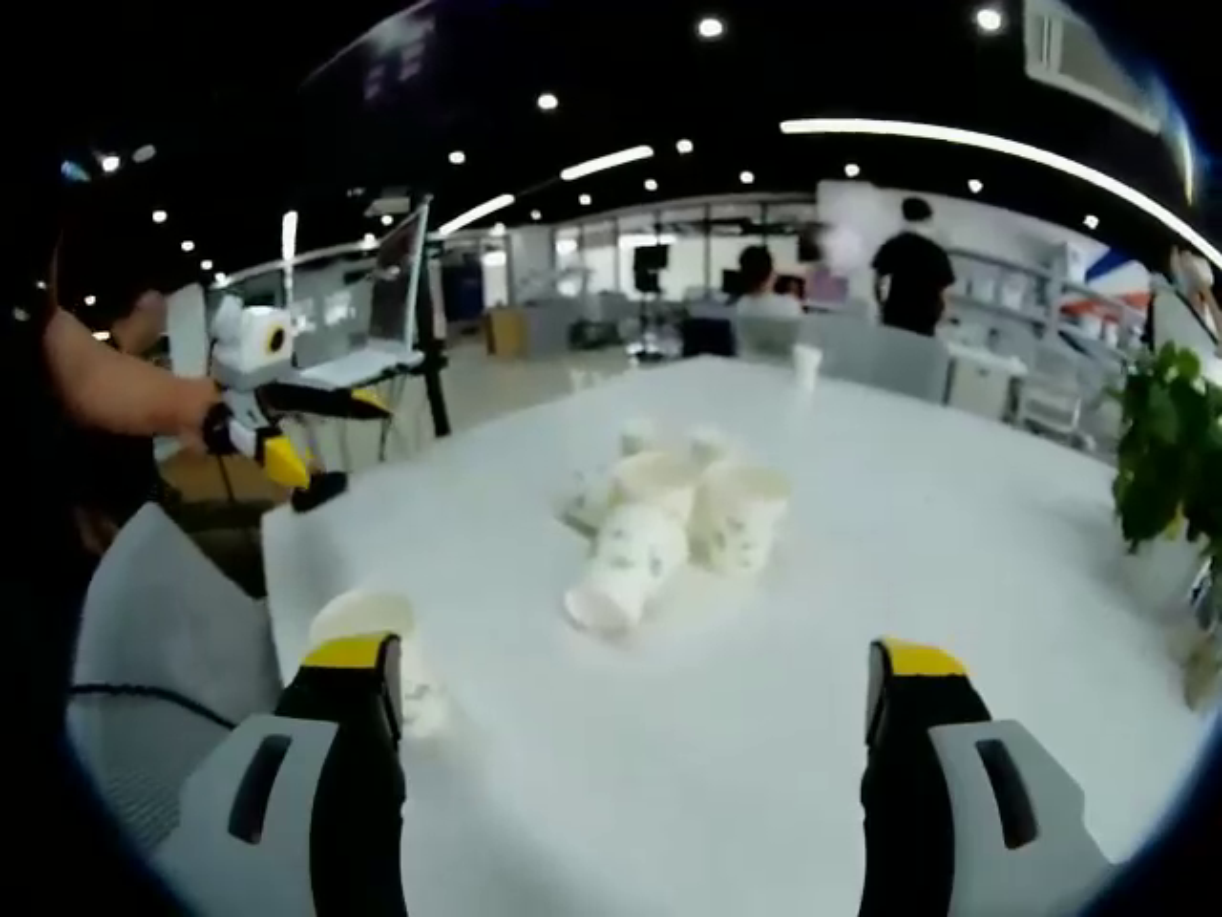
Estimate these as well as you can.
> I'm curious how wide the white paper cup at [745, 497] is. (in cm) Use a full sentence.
For the white paper cup at [745, 497], the width is 6.7 cm.
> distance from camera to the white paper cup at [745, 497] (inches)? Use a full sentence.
The white paper cup at [745, 497] sits 11.8 in from the camera.
